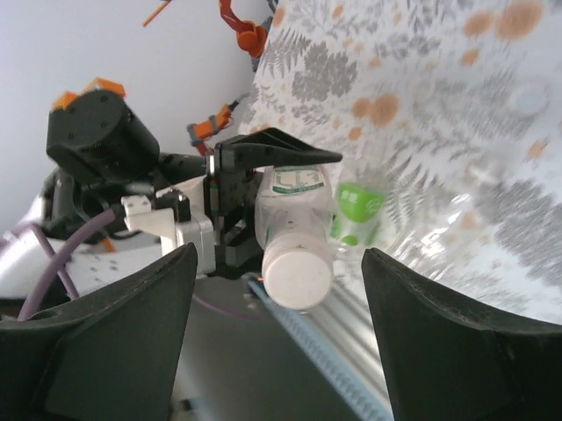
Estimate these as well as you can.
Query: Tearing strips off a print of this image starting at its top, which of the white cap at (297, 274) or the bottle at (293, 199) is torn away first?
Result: the bottle
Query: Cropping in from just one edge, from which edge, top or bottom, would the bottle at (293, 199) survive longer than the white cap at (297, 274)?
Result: bottom
